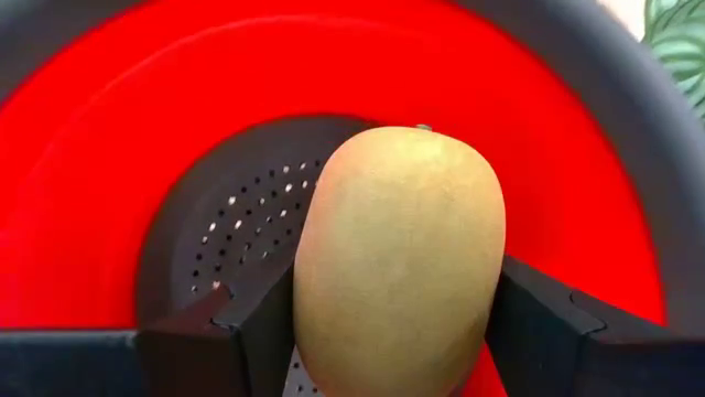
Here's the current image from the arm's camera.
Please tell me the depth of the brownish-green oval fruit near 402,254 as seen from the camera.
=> 7.3cm
